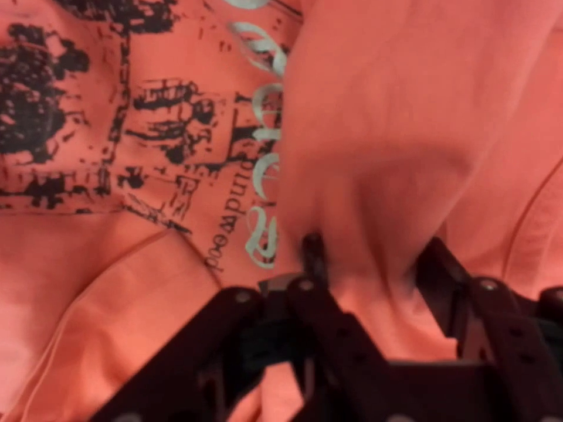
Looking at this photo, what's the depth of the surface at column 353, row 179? The range from the camera to the surface at column 353, row 179 is 15.2 cm.
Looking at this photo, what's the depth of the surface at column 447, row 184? The range from the camera to the surface at column 447, row 184 is 14.6 cm.
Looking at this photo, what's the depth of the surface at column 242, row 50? The range from the camera to the surface at column 242, row 50 is 15.7 cm.
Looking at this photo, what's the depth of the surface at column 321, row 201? The range from the camera to the surface at column 321, row 201 is 15.7 cm.
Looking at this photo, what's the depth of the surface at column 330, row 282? The range from the camera to the surface at column 330, row 282 is 16.6 cm.
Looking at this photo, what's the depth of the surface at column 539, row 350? The range from the camera to the surface at column 539, row 350 is 9.0 cm.
